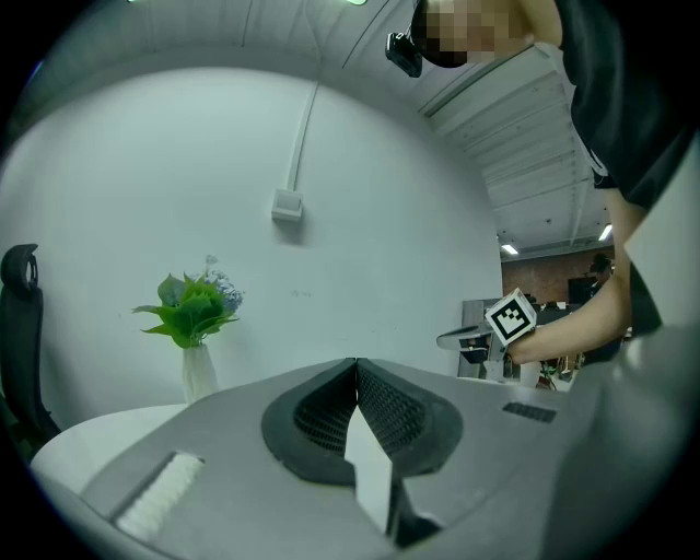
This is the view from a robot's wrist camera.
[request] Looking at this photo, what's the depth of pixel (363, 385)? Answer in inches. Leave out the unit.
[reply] 3.7
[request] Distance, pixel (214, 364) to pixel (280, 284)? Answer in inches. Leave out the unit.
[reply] 12.5
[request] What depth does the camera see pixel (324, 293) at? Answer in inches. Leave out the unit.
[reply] 21.1
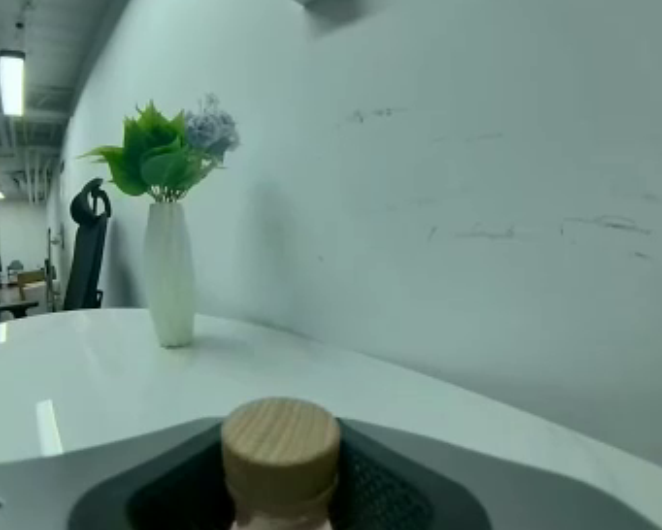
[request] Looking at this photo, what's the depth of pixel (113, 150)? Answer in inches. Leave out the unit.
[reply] 12.9
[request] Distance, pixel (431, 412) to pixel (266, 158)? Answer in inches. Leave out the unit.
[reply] 17.6
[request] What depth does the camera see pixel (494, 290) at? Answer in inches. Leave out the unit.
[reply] 11.6
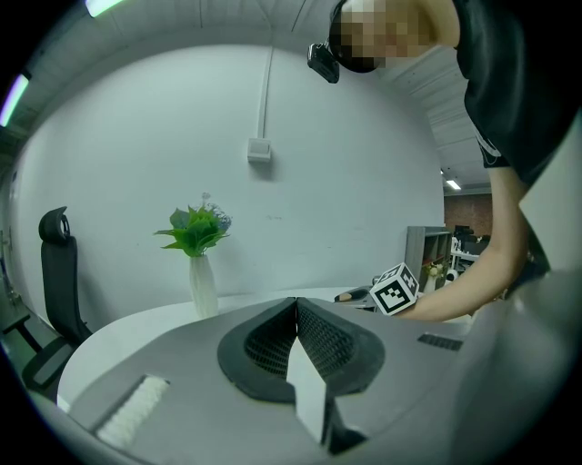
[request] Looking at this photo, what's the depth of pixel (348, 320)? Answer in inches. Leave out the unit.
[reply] 2.7
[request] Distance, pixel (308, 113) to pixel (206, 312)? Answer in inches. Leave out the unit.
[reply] 36.7
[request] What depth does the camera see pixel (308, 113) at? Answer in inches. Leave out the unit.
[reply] 22.0
